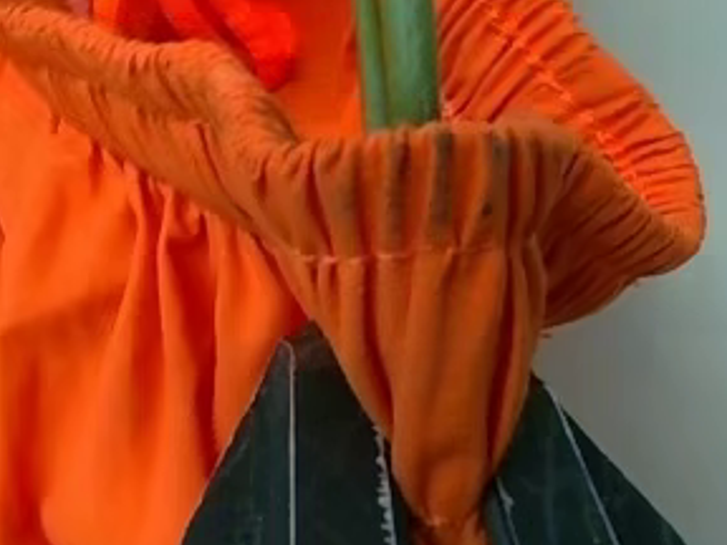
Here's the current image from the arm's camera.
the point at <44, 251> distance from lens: 0.119 m
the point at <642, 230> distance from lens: 0.082 m
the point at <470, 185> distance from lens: 0.063 m
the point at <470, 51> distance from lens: 0.112 m
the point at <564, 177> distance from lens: 0.068 m
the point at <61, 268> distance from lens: 0.117 m
